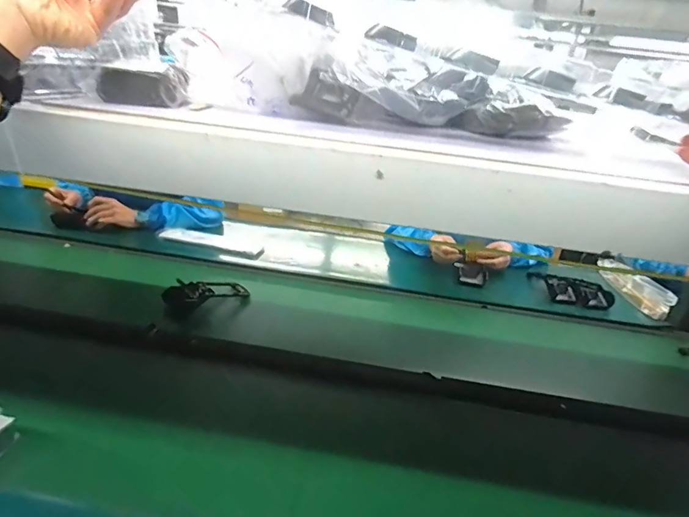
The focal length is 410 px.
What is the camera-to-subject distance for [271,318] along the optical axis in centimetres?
90.0

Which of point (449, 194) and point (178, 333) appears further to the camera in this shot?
point (178, 333)

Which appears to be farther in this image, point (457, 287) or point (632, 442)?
point (457, 287)

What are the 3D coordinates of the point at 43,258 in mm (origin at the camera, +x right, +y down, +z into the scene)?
(-805, 1, 1086)

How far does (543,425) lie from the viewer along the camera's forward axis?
713 millimetres

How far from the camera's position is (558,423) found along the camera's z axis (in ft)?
2.331

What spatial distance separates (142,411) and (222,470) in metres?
0.247

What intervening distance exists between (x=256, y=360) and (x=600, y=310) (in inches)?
34.42

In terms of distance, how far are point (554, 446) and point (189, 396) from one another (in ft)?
2.168

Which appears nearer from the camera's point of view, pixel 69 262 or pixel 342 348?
pixel 342 348

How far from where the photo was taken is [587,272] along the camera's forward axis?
4.053 ft

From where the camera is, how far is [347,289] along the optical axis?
3.322 feet

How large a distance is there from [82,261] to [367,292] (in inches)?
30.45

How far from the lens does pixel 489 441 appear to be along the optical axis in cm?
71.9

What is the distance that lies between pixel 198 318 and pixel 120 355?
15.7cm

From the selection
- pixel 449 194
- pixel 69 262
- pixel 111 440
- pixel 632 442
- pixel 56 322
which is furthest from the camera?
pixel 69 262

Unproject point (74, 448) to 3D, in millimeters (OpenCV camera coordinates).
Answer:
(-375, 264, 565)

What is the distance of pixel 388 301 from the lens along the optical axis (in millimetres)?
990

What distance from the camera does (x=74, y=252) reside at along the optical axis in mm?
1120

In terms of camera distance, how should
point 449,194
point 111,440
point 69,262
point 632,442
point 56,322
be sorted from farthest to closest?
point 69,262 > point 56,322 > point 632,442 > point 111,440 > point 449,194

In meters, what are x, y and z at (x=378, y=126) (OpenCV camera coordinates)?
(0.031, -0.119, 0.368)

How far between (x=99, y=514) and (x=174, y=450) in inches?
5.15

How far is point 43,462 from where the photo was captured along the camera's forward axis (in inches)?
21.33
